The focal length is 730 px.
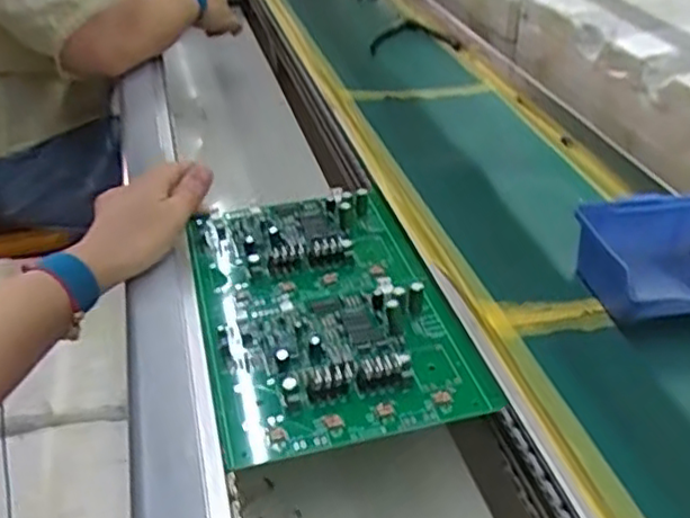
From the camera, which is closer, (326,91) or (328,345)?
(328,345)

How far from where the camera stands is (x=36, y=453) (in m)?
0.705

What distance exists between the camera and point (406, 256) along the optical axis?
0.579 meters

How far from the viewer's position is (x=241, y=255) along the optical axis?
0.552 m

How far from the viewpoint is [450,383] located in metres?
0.444

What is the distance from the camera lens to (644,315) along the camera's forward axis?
46.1cm

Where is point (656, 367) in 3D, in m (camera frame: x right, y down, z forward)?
(0.195, 0.068, 0.454)

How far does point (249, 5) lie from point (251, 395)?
1.135m

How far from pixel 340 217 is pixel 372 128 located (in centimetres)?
18.8

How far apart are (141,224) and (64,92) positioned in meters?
0.624

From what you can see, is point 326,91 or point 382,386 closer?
point 382,386

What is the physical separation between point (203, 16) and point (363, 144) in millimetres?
478

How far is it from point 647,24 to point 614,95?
84 mm

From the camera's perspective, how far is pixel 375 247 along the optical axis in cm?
57.1

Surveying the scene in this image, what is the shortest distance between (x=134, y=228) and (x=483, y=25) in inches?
28.92

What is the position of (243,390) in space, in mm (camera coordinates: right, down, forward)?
(-62, 80, 443)

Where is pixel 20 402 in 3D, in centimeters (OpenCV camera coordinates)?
(-33.2, 14.7, 74.2)

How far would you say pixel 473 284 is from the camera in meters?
0.500

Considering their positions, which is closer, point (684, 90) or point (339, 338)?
point (339, 338)

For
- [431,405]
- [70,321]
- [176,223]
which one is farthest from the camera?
[176,223]

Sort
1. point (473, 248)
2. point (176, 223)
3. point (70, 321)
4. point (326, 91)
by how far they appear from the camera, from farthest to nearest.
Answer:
point (326, 91)
point (473, 248)
point (176, 223)
point (70, 321)

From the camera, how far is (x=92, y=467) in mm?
683

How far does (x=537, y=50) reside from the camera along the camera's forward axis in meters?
0.897
